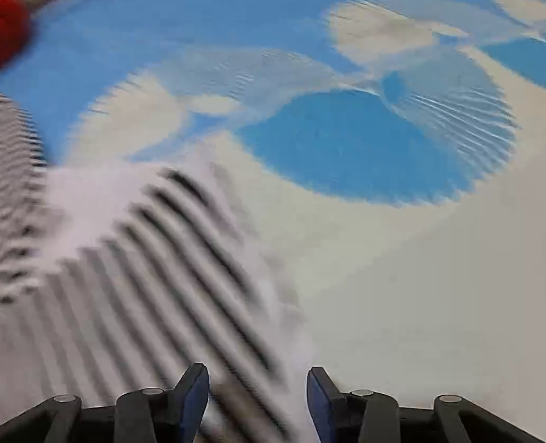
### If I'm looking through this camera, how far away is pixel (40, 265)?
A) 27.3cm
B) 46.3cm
A)

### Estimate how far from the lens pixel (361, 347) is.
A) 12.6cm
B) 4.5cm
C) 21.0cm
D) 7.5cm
C)

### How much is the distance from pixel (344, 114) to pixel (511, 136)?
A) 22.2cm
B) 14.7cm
B)

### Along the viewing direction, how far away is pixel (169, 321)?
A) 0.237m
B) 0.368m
A)

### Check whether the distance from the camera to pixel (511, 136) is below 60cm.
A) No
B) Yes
B)

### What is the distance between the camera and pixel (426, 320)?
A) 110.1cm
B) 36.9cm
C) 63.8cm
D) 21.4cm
D)

